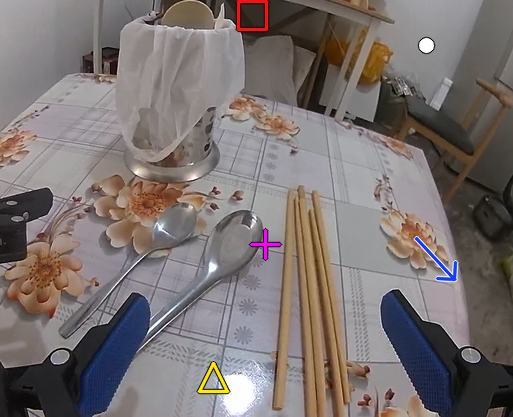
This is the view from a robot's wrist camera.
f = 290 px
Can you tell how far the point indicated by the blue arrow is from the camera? 292 millimeters.
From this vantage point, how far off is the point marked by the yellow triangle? 173 millimeters.
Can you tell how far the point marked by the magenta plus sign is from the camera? 272 millimeters.
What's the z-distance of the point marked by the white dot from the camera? 1611 millimeters.
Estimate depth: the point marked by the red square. 1639 millimeters.
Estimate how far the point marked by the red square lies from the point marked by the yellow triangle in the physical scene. 2054 millimeters.
